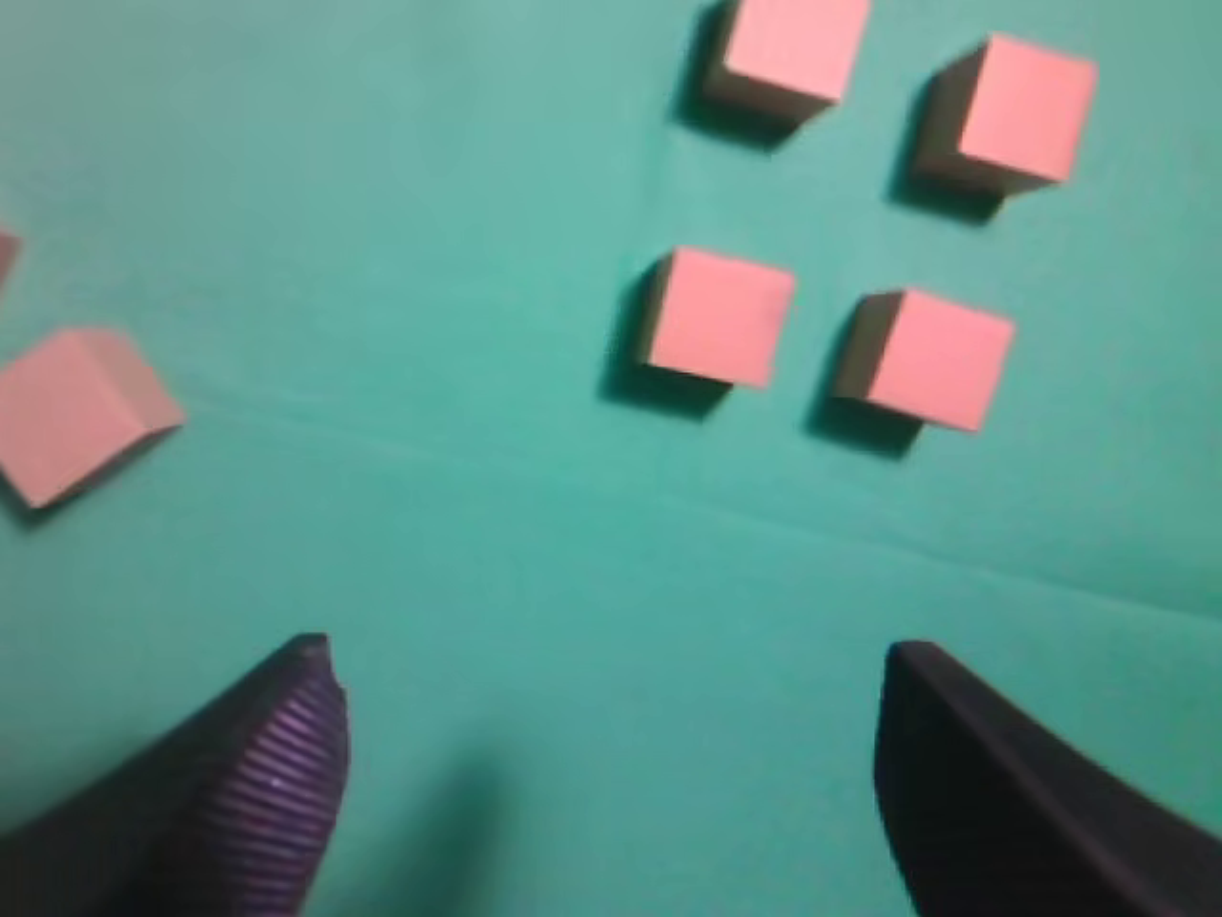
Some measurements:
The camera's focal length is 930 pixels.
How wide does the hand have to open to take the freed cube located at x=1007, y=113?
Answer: 3.9 cm
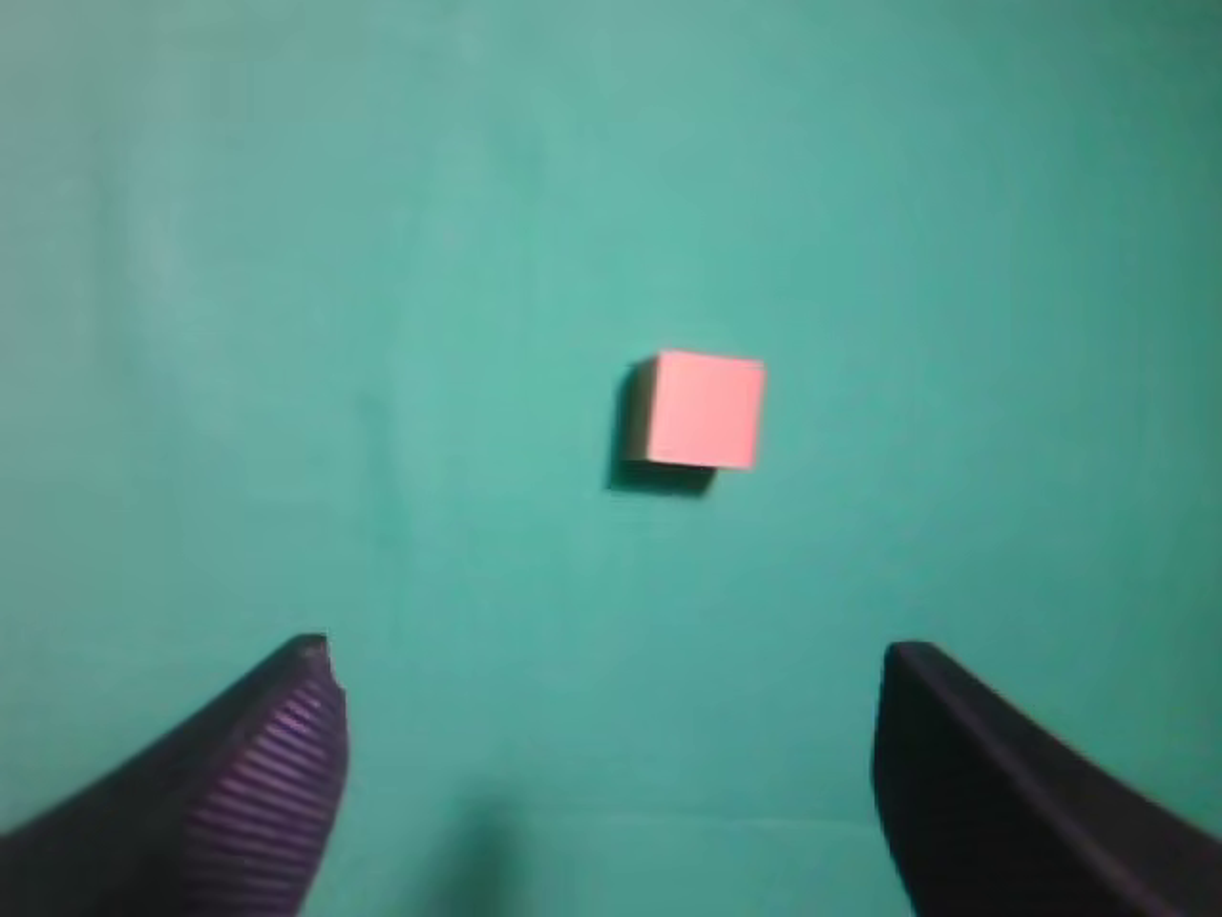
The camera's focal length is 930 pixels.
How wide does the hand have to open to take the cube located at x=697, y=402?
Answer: 3.8 cm
